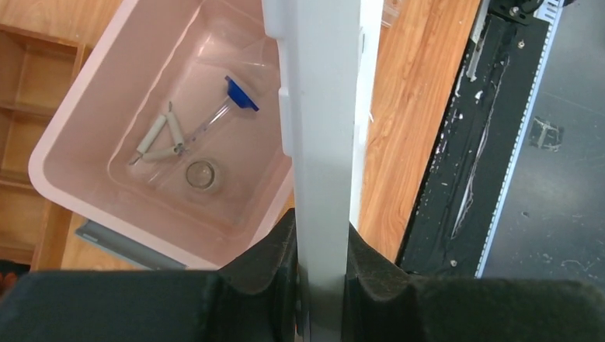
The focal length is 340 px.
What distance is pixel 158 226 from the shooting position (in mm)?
338

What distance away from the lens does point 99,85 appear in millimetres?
317

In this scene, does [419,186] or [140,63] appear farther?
[419,186]

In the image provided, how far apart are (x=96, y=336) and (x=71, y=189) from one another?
33.7cm

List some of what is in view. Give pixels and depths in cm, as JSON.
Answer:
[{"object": "pink bin", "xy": [67, 112], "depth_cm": 30.1}]

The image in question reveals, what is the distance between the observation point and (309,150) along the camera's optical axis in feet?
0.252

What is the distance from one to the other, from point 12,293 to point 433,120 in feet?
1.678

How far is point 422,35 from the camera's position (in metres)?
0.488

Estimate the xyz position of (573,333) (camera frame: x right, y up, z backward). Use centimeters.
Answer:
(2.5, -1.5, -3.0)

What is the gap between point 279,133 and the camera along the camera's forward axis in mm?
462

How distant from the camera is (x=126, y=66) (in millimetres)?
344

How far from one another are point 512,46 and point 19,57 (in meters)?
0.671

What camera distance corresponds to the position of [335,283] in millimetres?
94

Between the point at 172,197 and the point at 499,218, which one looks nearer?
the point at 172,197

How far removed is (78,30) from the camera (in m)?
0.441

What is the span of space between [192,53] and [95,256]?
0.954 feet

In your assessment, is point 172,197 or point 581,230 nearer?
point 172,197

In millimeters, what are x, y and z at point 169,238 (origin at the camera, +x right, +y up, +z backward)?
(-123, -63, -317)
